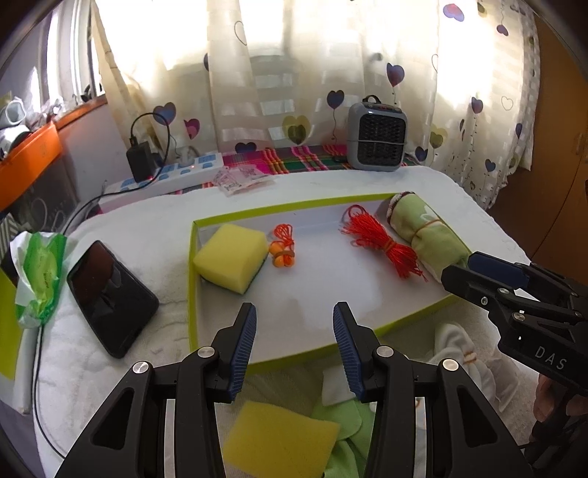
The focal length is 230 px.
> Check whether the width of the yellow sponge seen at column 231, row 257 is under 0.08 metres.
Yes
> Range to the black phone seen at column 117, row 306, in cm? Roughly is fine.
17 centimetres
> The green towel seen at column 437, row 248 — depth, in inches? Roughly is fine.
8 inches
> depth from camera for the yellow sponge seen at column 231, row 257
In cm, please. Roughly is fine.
18 centimetres
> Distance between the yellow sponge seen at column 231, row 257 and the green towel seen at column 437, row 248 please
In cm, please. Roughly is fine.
19 centimetres
